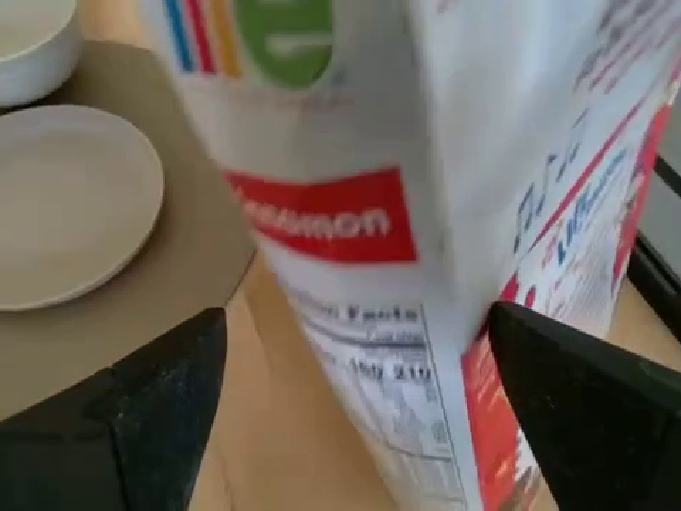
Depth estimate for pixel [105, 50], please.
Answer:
Roughly 0.443 m from the viewpoint.
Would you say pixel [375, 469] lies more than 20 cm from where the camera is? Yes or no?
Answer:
yes
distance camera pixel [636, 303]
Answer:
That's 0.374 m.
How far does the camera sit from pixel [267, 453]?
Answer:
0.285 m, roughly.
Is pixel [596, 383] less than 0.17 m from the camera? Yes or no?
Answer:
yes
